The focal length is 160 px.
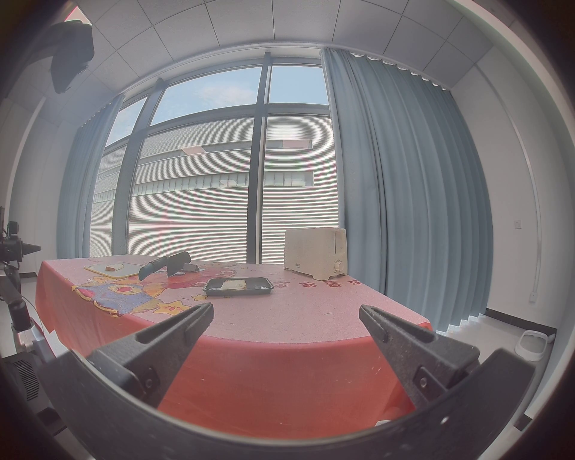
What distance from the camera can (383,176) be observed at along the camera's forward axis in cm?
91.8

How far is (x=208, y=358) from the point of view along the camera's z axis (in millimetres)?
145

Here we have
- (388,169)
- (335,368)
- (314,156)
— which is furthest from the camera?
(314,156)

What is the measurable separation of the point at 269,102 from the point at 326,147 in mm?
692

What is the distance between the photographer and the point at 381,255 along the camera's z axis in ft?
2.866

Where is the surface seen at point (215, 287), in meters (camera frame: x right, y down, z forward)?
(-0.173, 0.136, 0.343)

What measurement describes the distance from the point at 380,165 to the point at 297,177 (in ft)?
1.945

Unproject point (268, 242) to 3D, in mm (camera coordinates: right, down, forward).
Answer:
(-134, 84, 1089)

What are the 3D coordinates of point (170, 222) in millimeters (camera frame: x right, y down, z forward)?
(-1012, -65, 1156)

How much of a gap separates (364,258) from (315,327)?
76.2 cm

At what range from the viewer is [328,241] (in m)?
0.463

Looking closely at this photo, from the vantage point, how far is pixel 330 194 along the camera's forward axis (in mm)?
1089

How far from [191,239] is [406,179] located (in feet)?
5.526

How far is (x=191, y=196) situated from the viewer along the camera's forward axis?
1154 mm

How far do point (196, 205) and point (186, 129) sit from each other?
2.703 feet

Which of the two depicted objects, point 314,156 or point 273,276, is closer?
point 273,276

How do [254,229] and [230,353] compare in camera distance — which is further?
[254,229]

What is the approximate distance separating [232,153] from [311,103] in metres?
0.823

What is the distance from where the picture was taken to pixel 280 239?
3.574ft

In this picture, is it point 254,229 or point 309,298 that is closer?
point 309,298

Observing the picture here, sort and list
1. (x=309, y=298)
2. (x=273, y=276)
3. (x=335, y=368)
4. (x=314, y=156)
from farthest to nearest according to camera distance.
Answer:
1. (x=314, y=156)
2. (x=273, y=276)
3. (x=309, y=298)
4. (x=335, y=368)

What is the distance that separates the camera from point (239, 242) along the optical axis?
3.676ft

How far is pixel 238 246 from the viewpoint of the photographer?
112.0 centimetres
